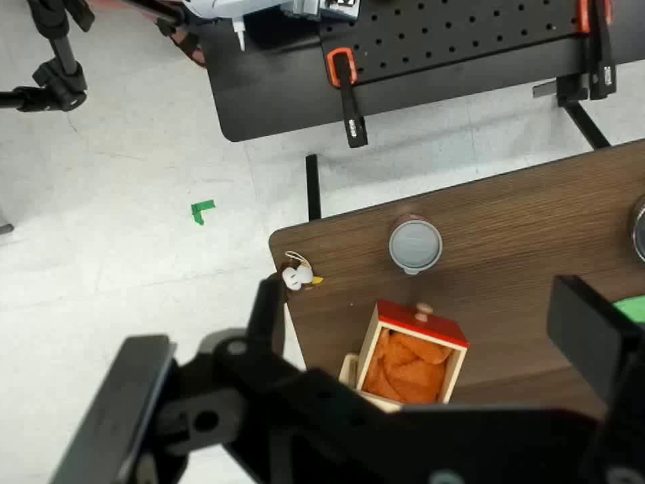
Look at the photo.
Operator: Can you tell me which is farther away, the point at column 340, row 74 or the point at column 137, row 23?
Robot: The point at column 137, row 23
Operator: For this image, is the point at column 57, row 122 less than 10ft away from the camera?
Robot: Yes
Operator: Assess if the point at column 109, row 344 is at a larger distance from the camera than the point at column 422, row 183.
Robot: Yes
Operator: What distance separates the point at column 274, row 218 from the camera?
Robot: 4.9ft
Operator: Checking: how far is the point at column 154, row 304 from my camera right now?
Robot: 5.3ft
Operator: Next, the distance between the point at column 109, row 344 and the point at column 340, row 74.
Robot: 4.7ft
